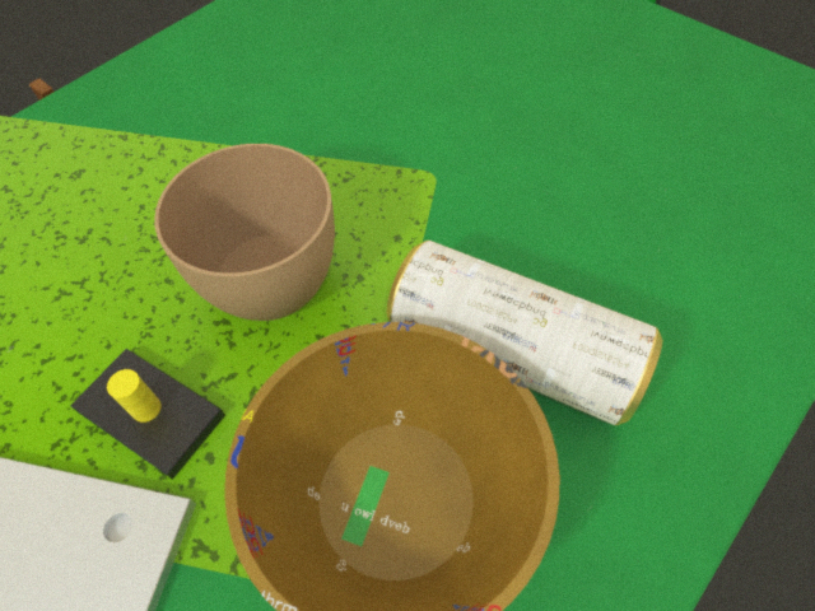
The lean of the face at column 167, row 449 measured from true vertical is 90°.
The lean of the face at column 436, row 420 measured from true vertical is 36°.
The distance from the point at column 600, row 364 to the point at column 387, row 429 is 0.112 metres.
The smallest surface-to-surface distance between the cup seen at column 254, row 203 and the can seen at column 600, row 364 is 0.040 metres.
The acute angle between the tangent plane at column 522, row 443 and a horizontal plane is 65°.
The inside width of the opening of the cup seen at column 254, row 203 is 0.087 metres.
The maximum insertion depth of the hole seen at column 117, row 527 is 0.006 metres.
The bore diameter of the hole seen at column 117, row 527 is 0.014 metres.
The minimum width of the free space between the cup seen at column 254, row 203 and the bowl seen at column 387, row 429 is 0.040 metres.
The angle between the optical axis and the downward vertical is 33°.
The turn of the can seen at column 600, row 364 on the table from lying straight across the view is 27°.
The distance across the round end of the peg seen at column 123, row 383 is 0.015 metres.
